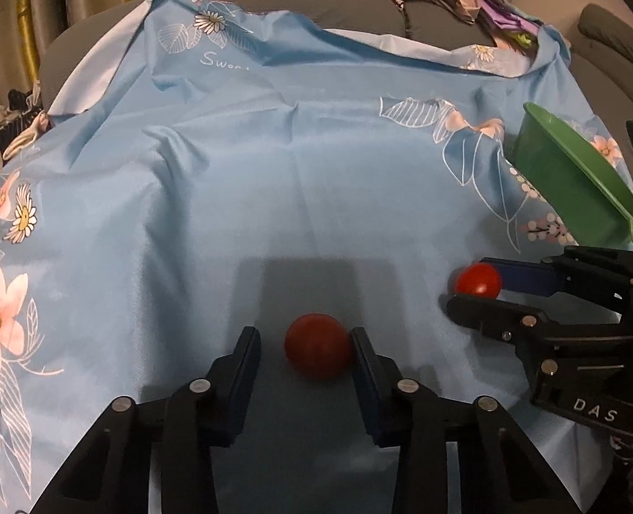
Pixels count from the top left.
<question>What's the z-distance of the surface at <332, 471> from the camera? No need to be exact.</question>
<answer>It's about 9 cm away.</answer>
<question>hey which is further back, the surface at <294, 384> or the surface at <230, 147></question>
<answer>the surface at <230, 147></answer>
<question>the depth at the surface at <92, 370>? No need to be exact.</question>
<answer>Looks like 10 cm.</answer>
